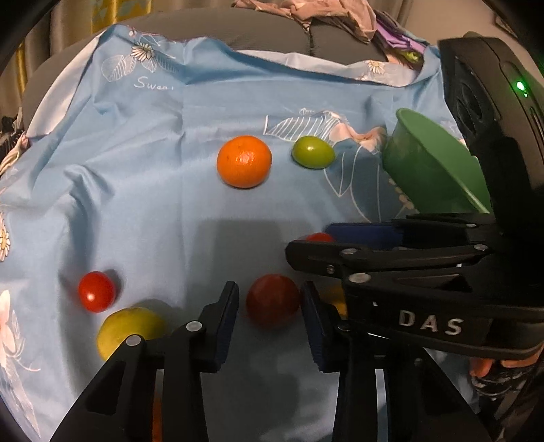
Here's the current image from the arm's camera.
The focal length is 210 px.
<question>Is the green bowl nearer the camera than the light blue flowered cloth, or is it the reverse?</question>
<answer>green bowl</answer>
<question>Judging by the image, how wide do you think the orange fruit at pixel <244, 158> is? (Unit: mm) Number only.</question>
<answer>45</answer>
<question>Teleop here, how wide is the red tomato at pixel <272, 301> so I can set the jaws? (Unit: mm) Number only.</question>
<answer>31</answer>
